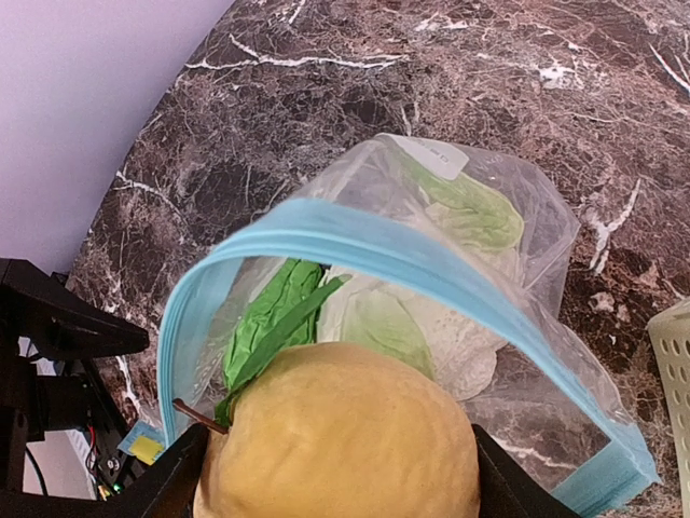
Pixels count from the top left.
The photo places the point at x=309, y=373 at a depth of 74mm.
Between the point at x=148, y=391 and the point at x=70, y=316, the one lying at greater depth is the point at x=148, y=391.
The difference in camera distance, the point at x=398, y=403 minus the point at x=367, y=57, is -208mm.
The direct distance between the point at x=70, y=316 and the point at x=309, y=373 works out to 140mm.
